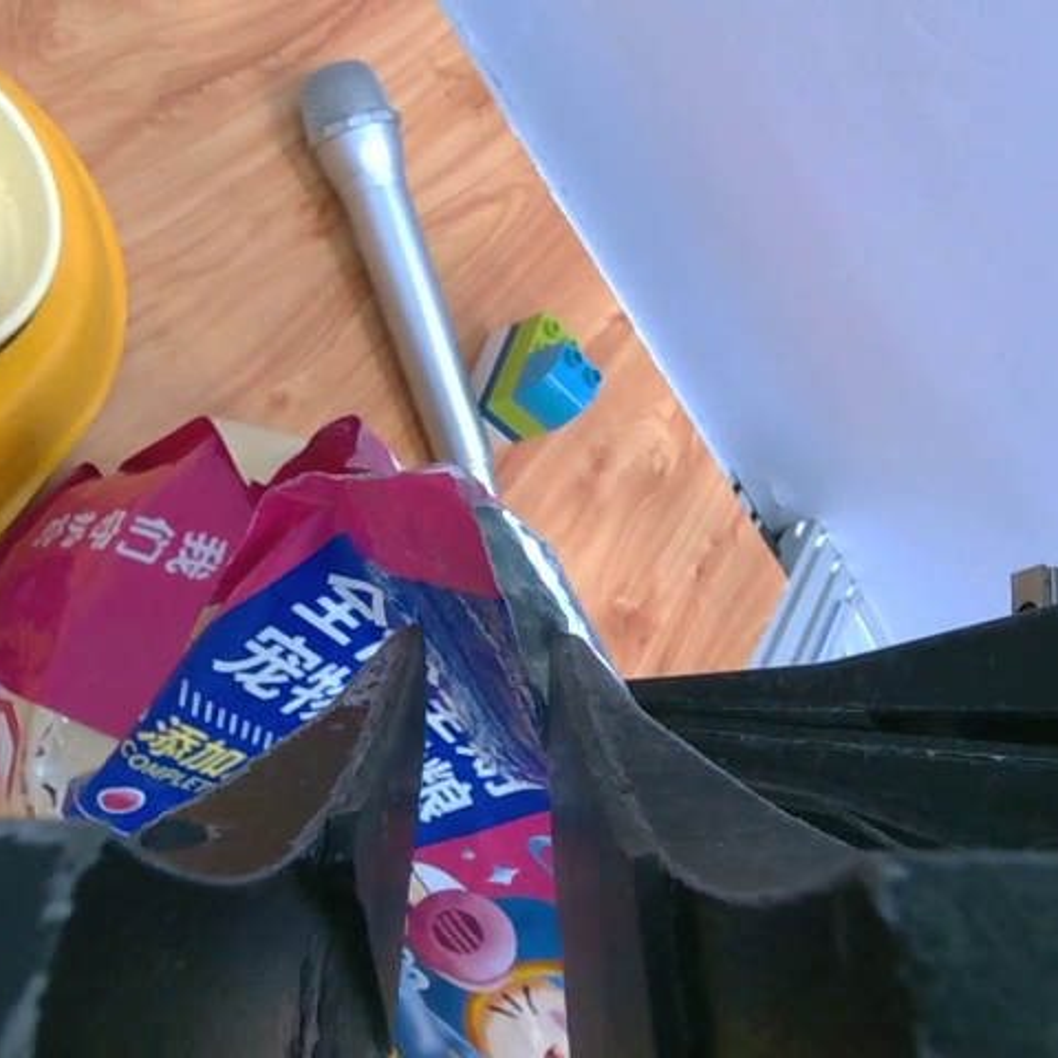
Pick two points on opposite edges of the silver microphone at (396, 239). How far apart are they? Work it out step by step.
Actual size ≈ 22.6 cm
Endpoints: (327, 66), (495, 485)
Size in the image = √((495 − 327)² + (485 − 66)²) = 451 px
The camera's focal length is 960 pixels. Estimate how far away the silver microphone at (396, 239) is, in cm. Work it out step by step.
Depth = focal length × actual size ÷ size in the image = 960 × 22.6 ÷ 451 = 48.1 cm
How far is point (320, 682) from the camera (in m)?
0.205
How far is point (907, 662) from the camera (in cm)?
14.3
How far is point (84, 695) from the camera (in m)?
0.268
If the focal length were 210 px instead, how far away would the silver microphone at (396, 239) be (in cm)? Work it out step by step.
Depth = focal length × actual size ÷ size in the image = 210 × 22.6 ÷ 451 = 10.5 cm
